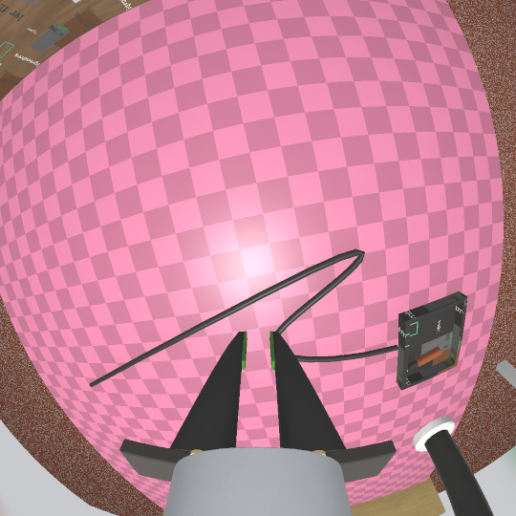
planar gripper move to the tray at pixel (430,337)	Right: 8.7 in / down: 3.5 in.
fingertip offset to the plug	Right: 8.4 in / down: 4.4 in / forward: 3.2 in.
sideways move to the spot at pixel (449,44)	Right: 9.4 in.
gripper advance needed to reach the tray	3.6 in.
